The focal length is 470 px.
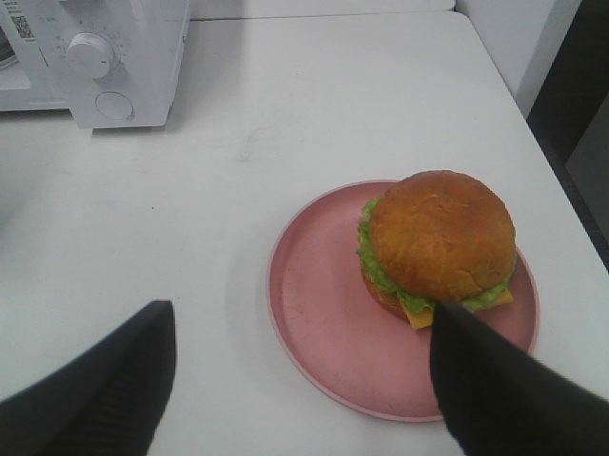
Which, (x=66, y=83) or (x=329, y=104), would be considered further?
(x=329, y=104)

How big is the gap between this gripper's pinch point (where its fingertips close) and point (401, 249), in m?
0.205

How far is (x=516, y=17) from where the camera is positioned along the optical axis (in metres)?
0.544

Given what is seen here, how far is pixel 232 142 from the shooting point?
51.4cm

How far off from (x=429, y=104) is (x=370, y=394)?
13.65 inches

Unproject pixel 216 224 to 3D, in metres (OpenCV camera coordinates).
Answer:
(-0.083, 0.014, 0.443)

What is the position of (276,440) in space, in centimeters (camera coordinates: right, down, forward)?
(-2.0, 15.6, 32.4)

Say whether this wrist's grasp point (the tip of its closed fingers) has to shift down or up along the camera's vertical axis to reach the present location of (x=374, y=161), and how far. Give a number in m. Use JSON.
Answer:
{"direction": "up", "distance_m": 0.082}

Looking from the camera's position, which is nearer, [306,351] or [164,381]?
[164,381]

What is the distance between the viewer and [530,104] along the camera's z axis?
0.566 meters

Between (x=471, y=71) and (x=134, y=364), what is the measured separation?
0.589 metres

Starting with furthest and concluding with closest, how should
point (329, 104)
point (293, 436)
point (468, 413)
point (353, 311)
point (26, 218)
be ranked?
point (329, 104)
point (26, 218)
point (353, 311)
point (293, 436)
point (468, 413)

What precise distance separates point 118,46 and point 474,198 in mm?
337

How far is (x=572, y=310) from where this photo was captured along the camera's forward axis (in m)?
0.379

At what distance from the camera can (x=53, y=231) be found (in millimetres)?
445

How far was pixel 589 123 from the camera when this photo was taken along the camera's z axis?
115.8 centimetres

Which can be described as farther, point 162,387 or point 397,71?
point 397,71

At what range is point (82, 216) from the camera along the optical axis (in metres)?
0.455

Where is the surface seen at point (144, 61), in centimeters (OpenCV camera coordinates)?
(-15.1, -14.0, 45.0)

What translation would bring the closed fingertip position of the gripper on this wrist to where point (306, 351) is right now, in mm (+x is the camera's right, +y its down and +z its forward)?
(1, 74, 236)

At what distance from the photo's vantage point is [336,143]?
510 mm

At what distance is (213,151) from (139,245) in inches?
5.20

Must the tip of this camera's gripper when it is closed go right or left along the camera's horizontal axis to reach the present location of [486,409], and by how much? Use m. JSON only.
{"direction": "right", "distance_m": 0.034}

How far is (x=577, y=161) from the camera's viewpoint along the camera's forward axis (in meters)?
1.277

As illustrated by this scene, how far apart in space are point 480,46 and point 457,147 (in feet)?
0.673

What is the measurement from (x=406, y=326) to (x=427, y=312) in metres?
0.046

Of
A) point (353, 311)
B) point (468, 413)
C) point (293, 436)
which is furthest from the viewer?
point (353, 311)
